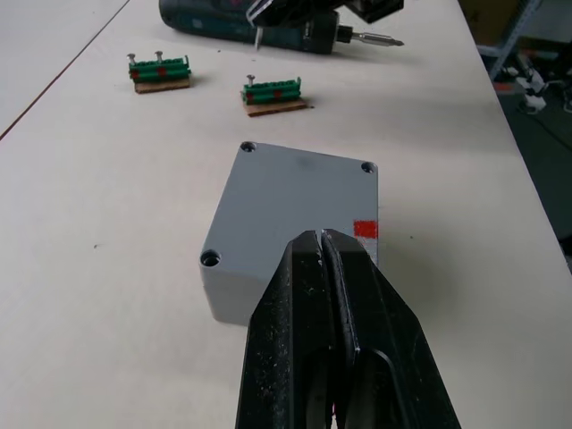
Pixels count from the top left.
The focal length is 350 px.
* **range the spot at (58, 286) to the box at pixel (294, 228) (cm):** 13
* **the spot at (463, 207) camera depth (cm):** 24
